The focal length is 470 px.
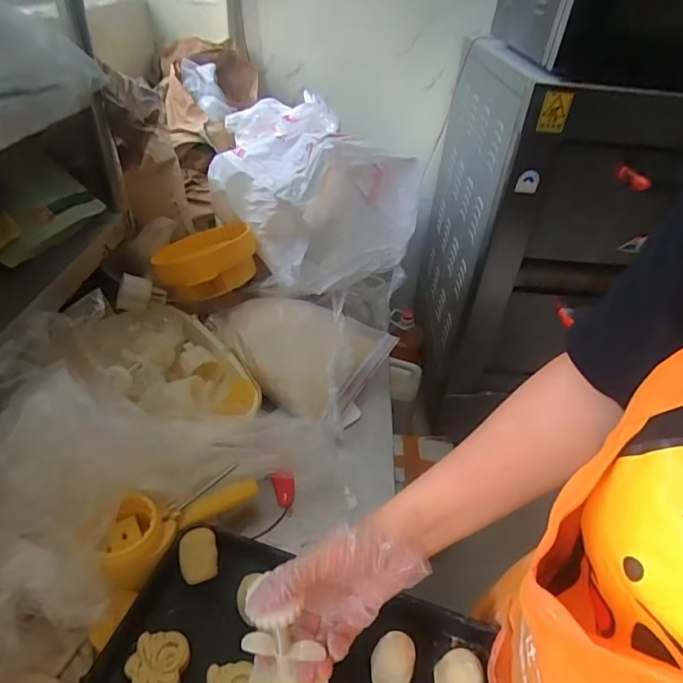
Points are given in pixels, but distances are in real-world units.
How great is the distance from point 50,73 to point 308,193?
16.90 inches

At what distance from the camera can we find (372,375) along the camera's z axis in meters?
0.874

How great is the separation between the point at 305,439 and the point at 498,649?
329 millimetres

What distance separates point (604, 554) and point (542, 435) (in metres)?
0.138

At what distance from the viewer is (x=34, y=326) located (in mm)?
615

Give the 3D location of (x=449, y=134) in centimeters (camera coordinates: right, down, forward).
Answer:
(35.5, -67.9, 155.6)

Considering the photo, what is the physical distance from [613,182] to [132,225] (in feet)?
3.575

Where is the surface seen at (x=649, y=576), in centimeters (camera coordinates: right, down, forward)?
(14.8, 11.3, 22.8)

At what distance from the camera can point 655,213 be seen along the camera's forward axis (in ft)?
3.847

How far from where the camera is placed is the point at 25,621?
48.0cm

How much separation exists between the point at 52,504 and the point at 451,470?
0.404m

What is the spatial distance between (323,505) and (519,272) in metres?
0.908

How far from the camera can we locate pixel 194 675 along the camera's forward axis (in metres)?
0.497

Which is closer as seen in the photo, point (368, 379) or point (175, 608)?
point (175, 608)

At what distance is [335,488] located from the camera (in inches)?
27.45

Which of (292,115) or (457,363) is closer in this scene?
(292,115)

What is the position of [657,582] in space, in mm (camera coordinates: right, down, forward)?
(149, 114, 224)

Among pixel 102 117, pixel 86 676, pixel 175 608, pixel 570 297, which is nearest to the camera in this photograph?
pixel 86 676

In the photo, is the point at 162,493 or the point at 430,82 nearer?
the point at 162,493

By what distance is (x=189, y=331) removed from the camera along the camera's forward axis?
2.833 ft

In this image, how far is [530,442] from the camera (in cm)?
39.2

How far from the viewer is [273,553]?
578 millimetres

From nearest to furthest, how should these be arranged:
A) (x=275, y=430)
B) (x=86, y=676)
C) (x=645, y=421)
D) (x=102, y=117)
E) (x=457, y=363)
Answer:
(x=645, y=421)
(x=86, y=676)
(x=275, y=430)
(x=102, y=117)
(x=457, y=363)
